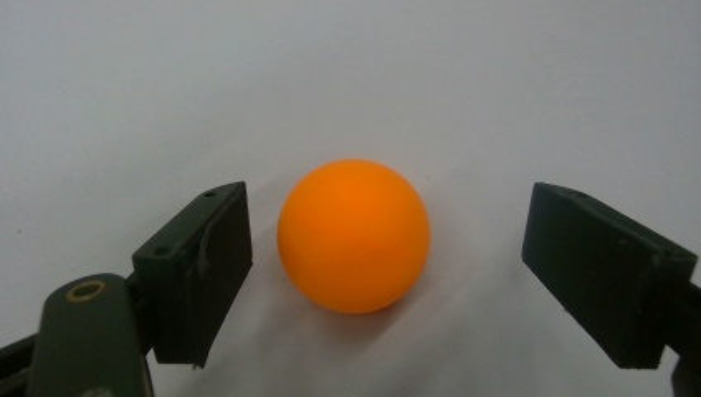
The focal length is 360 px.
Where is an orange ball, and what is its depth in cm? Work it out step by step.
Pixel: (354, 227)
Edge pixels: (278, 236), (429, 236)
Span in pixels = 429 − 278 = 151 px
Real span ≈ 3.8 cm
Depth = focal length × real span / span in pixels = 360 × 3.8 / 151 = 9.1 cm
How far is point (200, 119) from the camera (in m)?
0.136
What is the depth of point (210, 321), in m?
0.071
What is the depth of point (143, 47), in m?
0.150
